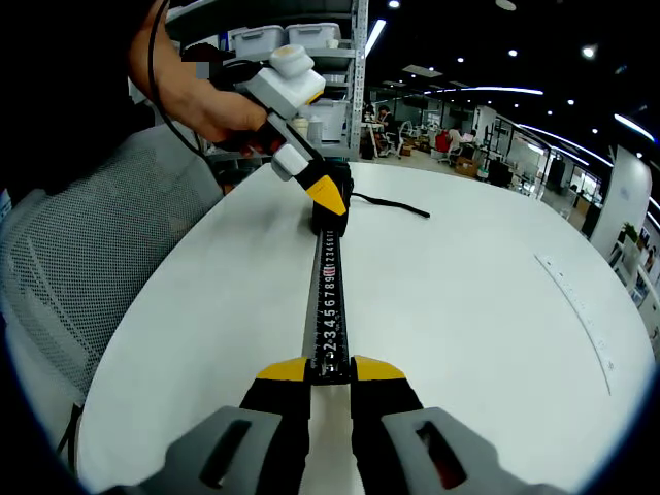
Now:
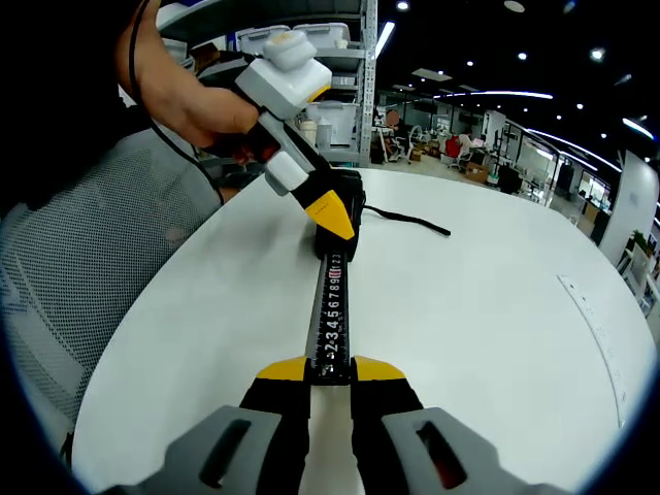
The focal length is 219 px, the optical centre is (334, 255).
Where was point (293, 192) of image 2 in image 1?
[296, 177]
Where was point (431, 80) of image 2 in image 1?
[422, 76]
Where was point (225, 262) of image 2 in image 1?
[232, 242]
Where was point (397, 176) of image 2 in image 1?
[387, 170]
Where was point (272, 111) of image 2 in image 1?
[278, 112]
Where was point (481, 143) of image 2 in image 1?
[471, 138]
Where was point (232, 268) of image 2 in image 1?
[239, 247]
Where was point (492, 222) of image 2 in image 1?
[474, 208]
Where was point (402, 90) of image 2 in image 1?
[393, 86]
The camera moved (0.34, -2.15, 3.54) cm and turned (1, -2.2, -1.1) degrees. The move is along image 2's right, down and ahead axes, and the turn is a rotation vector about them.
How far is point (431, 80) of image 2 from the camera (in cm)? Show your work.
In image 1: (422, 76)
Lens distortion: too large to triangulate
Depth by eye ≈ 411.0 cm
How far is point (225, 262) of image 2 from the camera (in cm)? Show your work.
In image 1: (232, 242)
Lens distortion: too large to triangulate
Depth by eye ≈ 22.1 cm
